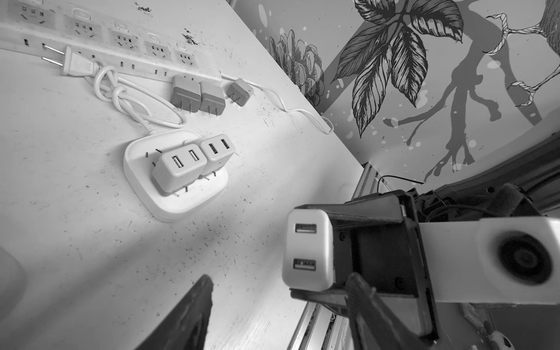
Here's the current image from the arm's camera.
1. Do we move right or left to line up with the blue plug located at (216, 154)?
Left
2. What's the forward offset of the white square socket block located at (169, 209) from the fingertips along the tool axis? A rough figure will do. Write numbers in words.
Eleven centimetres
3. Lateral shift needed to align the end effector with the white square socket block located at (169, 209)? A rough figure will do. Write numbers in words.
Left: eleven centimetres
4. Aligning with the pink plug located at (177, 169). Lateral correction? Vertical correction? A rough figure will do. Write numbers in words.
Left: nine centimetres and up: one centimetre
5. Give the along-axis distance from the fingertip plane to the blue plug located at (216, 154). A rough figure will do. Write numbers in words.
Fourteen centimetres
